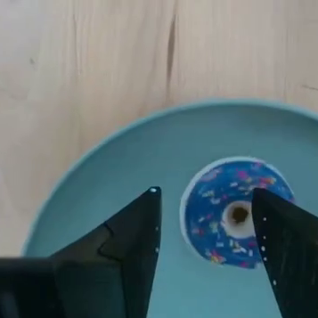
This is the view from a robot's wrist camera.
What left-right and up-down translation of the end effector aligns it with the tiny blue sprinkled donut at (234, 212), leaving depth alone, in cm?
right: 1.2, then down: 0.5
Along the approach direction, how far must the gripper still advance to reach the tiny blue sprinkled donut at (234, 212), in cm? Digits only.
0.6
